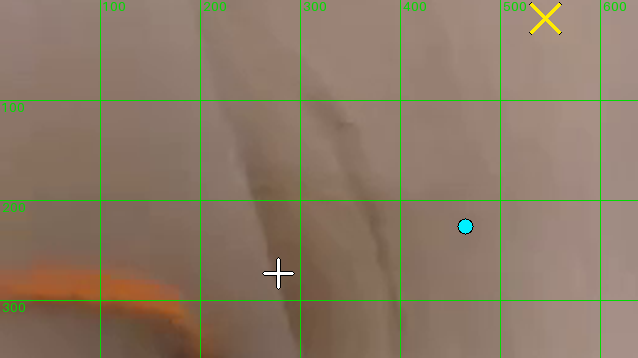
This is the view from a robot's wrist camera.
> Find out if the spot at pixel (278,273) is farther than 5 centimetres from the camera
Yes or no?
yes
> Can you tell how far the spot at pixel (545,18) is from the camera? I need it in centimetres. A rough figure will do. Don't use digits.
eleven centimetres
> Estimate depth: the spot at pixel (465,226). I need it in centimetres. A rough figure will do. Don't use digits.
eleven centimetres
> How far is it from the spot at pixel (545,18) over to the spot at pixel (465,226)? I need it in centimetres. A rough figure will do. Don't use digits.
three centimetres
